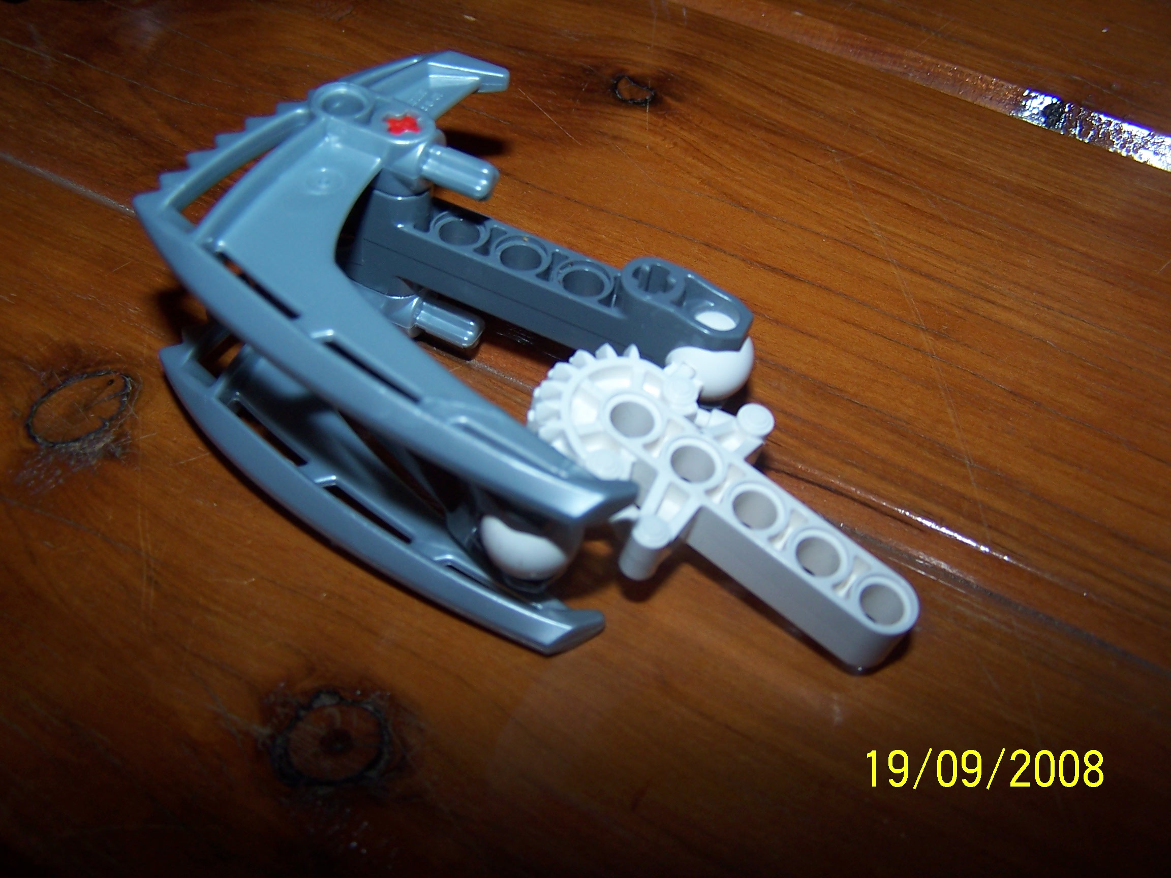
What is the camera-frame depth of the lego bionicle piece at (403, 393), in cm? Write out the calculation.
Opposite edges: (157, 186), (602, 628)
True size across the line of sight ≈ 7.1 cm
Size in the image = √((602 - 157)² + (628 - 186)²) = 627 px
Focal length ≈ 1280 px
Depth = focal length × true size / size in the image = 1280 × 7.1 / 627 = 14.5 cm
